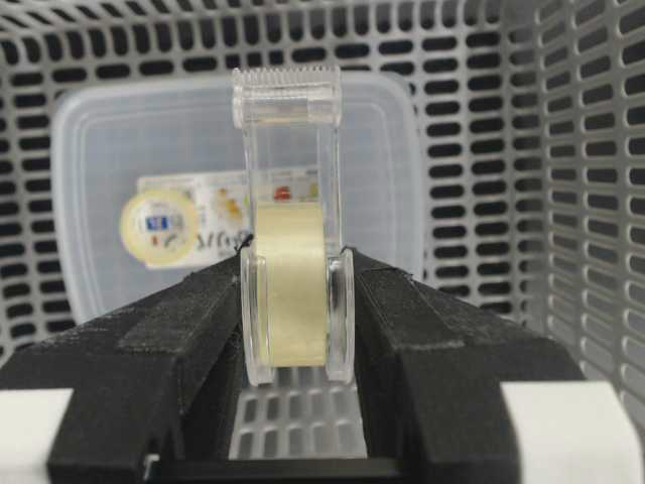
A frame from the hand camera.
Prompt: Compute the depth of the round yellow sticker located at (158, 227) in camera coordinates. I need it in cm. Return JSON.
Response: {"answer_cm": 36.9}

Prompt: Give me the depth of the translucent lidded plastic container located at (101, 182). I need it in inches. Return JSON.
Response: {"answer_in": 14.3}

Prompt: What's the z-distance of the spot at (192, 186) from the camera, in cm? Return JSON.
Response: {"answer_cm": 36.6}

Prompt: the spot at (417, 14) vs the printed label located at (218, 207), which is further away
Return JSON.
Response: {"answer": "spot at (417, 14)"}

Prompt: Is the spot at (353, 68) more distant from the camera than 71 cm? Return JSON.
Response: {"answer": false}

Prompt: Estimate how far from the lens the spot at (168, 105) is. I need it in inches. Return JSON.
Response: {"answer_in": 14.2}

